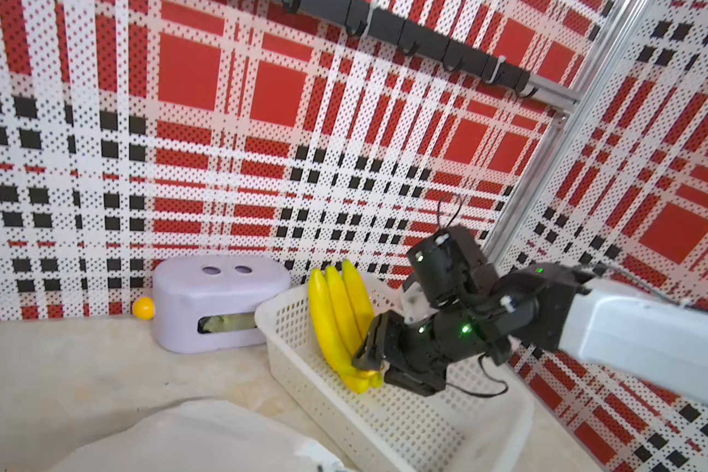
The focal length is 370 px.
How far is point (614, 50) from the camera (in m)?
0.635
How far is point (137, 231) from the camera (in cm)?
54.5
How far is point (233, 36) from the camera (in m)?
0.441
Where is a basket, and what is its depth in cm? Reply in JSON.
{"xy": [440, 445], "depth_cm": 54.5}
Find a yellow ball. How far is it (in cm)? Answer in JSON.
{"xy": [142, 307], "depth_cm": 50.9}
